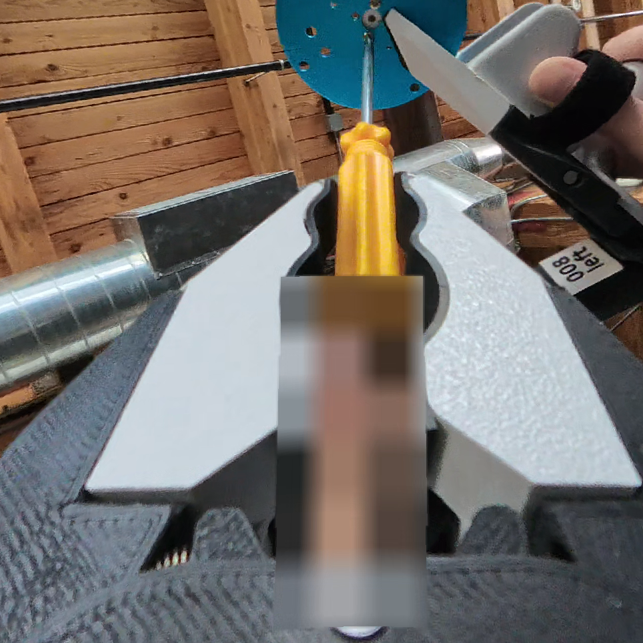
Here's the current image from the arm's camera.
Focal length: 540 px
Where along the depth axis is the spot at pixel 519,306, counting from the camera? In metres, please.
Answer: That's 0.089 metres.
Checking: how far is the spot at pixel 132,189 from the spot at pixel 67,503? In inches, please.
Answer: Best guess: 109.1 inches.
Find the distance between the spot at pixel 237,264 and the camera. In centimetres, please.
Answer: I'd estimate 10.2 centimetres.
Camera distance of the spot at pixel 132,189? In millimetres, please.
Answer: Close to 2609 millimetres.
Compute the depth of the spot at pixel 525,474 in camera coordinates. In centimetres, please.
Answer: Looks like 6.7 centimetres.
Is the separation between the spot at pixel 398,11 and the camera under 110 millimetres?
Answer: no
